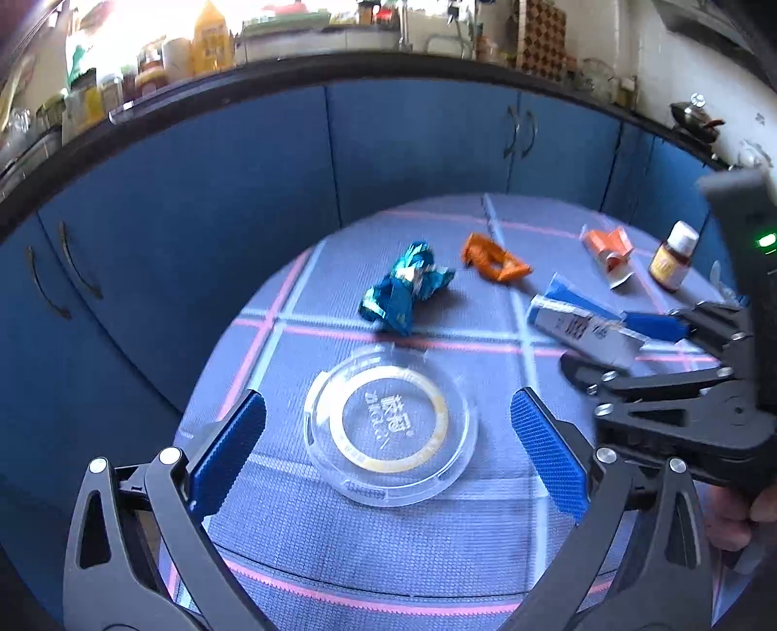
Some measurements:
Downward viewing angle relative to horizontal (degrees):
47
